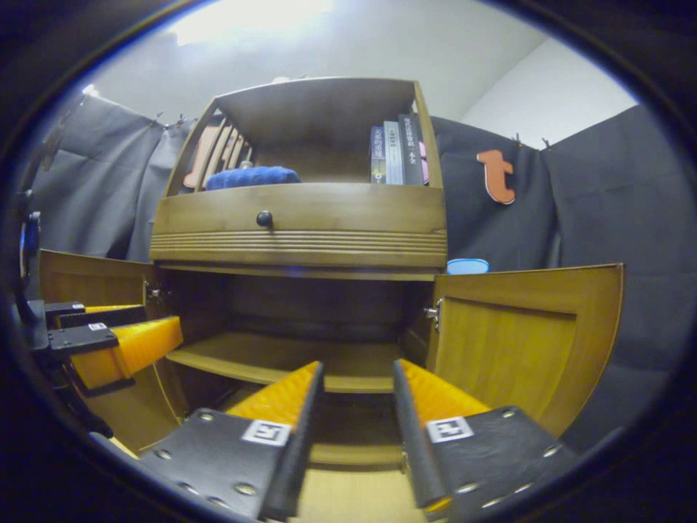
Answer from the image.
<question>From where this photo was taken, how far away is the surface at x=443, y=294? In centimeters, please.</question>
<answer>Estimated at 29.5 centimeters.</answer>
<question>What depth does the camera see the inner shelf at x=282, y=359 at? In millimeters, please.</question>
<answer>It's about 443 millimeters away.</answer>
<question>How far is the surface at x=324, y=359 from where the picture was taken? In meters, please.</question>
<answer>Maybe 0.470 meters.</answer>
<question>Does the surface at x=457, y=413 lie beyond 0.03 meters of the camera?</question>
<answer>Yes</answer>
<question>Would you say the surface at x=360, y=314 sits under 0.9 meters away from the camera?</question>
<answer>Yes</answer>
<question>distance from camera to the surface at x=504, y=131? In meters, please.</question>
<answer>It's roughly 1.057 meters from the lens.</answer>
